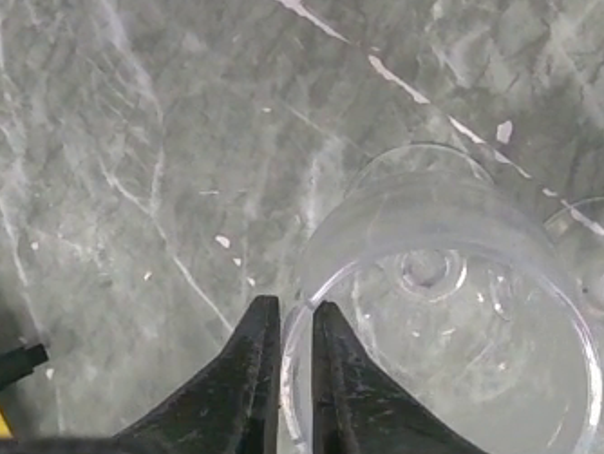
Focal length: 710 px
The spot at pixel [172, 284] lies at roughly 322mm from the camera.
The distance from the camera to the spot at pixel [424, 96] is 293mm.
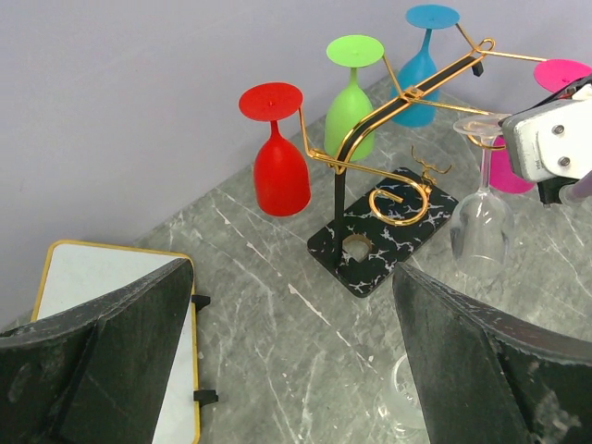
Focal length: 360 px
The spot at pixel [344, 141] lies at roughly 411mm from the camera.
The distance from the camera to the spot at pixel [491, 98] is 830mm.
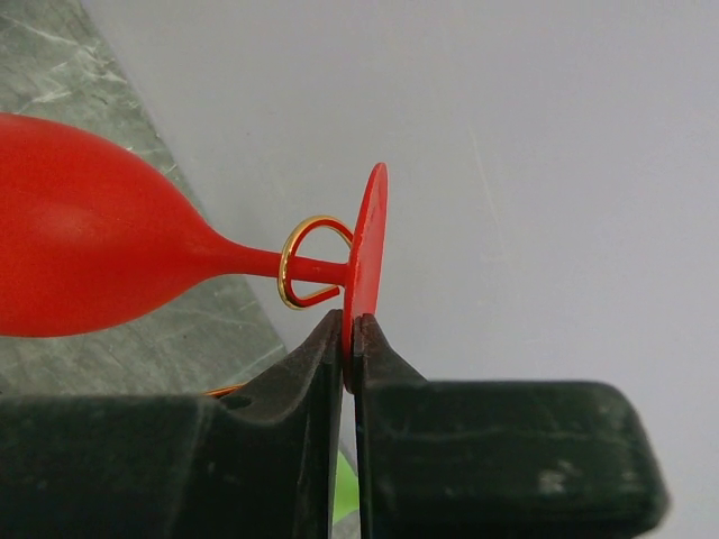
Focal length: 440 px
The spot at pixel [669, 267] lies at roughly 316mm from the camera.
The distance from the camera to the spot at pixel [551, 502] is 29mm.
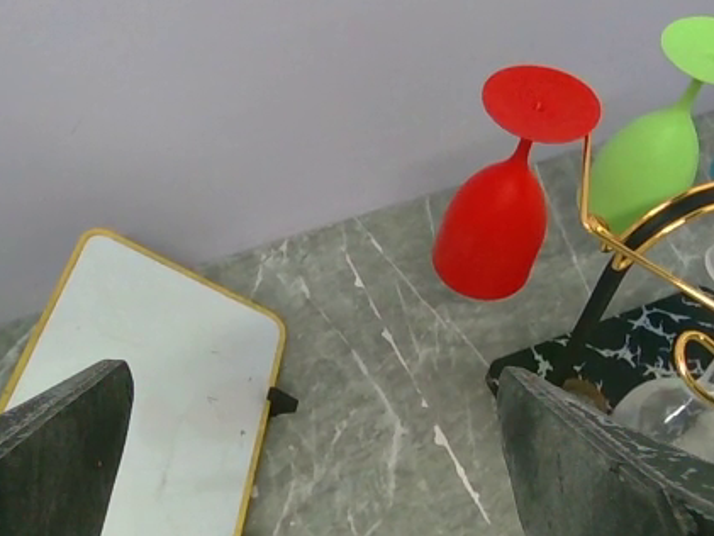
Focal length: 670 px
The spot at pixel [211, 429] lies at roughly 555mm from the camera.
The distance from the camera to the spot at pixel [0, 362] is 650mm.
